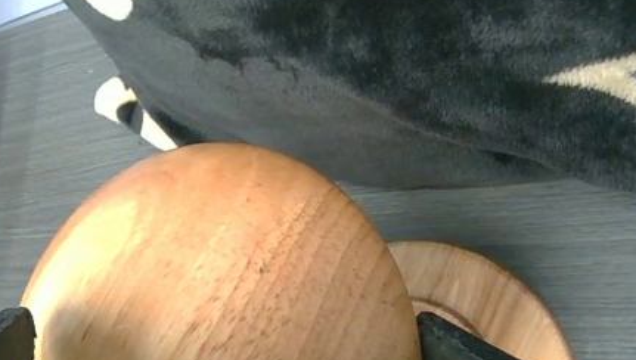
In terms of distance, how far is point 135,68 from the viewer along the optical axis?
31.5cm

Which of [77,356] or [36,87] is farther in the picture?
[36,87]

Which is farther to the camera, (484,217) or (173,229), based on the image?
(484,217)

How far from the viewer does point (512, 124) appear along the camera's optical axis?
0.798 feet

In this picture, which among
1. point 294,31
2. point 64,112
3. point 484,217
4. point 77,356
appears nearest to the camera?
point 77,356

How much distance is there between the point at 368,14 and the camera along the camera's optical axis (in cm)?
21.7

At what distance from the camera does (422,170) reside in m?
0.330

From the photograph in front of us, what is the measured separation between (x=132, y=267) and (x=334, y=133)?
0.178 meters

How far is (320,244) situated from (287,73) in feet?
0.443

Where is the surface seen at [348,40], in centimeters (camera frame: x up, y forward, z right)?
(4.8, 23.0, 1.0)

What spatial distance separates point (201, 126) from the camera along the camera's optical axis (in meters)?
0.366

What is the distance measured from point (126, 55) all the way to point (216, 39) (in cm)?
7.4

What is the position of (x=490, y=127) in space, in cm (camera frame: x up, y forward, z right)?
(1.8, 24.8, 6.2)

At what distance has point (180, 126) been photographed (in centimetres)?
39.1

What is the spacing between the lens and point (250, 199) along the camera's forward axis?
138 millimetres

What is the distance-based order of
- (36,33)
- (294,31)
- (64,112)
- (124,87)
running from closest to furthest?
1. (294,31)
2. (124,87)
3. (64,112)
4. (36,33)

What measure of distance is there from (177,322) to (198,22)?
0.153m

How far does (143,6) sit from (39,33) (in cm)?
38.5

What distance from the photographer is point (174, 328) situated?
12.1cm

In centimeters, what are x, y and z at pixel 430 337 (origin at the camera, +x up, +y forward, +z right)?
(-3.2, 13.3, 2.3)

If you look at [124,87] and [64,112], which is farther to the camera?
[64,112]

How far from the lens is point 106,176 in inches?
19.08

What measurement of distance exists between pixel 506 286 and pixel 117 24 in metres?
0.215
